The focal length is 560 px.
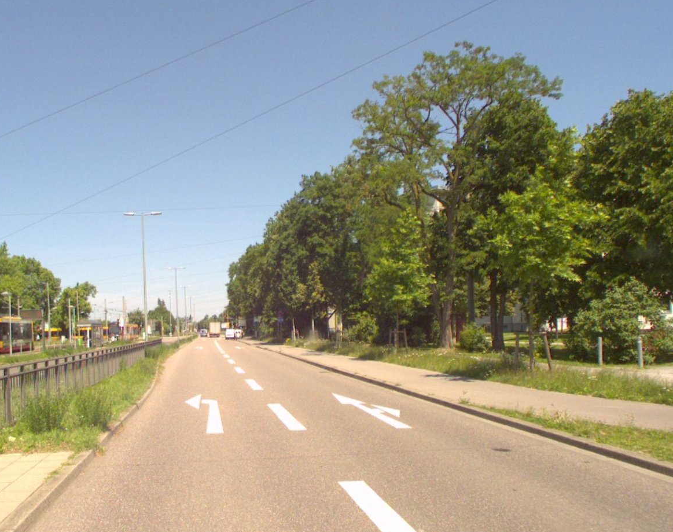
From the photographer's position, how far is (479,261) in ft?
105

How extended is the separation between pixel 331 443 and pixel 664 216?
63.0 ft

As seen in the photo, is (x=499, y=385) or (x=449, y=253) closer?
(x=499, y=385)

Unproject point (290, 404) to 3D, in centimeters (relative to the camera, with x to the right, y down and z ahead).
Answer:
(-101, 281, 1149)

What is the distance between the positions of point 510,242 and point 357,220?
3711cm

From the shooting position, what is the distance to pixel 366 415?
10.1 metres

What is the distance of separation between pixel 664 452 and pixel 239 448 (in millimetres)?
4696

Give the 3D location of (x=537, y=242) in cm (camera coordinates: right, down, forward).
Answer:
(448, -45, 1502)

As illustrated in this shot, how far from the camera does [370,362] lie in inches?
928

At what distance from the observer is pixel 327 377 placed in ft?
61.1

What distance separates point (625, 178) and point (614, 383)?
14.2 meters

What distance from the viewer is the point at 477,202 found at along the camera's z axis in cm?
3359

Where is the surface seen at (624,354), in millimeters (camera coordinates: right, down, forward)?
(8949, 2989, 21033)

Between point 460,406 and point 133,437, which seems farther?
point 460,406

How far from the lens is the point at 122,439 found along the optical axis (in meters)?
7.35

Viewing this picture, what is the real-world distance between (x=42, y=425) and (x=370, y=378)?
10909mm

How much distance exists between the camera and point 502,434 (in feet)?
28.3

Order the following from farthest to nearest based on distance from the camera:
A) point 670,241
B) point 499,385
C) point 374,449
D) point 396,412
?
point 670,241
point 499,385
point 396,412
point 374,449

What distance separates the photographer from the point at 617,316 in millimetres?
21191

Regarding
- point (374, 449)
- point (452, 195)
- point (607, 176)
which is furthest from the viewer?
point (452, 195)

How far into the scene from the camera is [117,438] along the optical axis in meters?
7.36

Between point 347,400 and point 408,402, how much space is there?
123 centimetres

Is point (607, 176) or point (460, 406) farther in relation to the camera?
point (607, 176)
